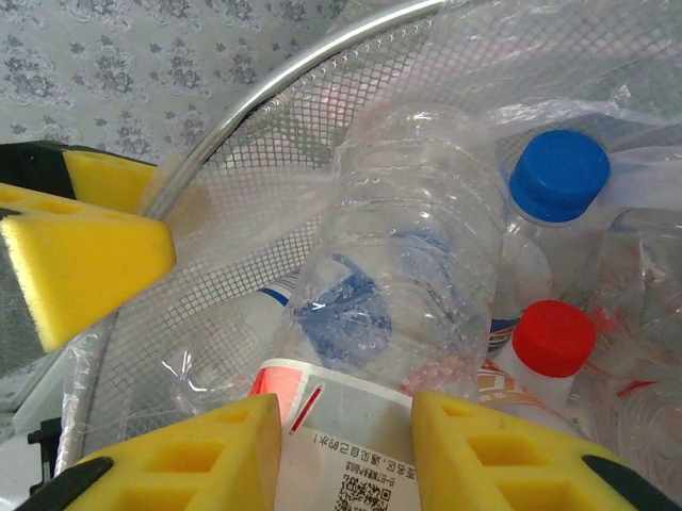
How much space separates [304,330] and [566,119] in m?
0.115

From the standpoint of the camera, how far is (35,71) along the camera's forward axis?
1.491 feet

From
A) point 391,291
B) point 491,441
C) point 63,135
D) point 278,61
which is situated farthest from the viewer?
point 278,61

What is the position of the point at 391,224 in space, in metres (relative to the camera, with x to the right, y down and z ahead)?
(0.016, -0.010, 0.133)

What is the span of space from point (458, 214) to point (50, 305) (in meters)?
0.121

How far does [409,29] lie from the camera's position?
0.138m

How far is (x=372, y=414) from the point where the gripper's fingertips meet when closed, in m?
0.006

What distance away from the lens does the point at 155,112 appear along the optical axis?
557 mm

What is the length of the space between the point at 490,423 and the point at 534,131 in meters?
0.117

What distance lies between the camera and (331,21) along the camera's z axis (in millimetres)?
642

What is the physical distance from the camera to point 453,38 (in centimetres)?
13.5

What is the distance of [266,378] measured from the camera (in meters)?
0.103

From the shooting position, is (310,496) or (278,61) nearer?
(310,496)

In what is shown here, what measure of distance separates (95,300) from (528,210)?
148mm

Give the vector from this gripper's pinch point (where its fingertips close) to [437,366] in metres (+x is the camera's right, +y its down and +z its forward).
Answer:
(0.025, -0.006, 0.019)

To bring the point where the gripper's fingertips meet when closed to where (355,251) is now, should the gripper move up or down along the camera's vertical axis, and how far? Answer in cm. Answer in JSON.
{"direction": "up", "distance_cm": 3.7}

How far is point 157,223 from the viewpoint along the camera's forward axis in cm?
11.8

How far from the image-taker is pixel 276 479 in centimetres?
9.0

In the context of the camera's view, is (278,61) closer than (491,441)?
No

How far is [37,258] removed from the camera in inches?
3.80

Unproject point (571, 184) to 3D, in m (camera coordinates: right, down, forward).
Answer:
(0.080, -0.025, 0.144)

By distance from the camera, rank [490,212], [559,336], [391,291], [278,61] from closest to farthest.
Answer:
[391,291] < [490,212] < [559,336] < [278,61]

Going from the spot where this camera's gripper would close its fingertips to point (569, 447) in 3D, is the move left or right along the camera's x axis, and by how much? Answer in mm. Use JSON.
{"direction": "right", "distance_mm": 35}

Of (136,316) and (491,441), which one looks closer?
(491,441)

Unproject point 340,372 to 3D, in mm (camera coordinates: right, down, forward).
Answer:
(0, 29, 102)

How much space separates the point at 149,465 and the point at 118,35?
56.0cm

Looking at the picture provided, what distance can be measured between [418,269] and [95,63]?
529 millimetres
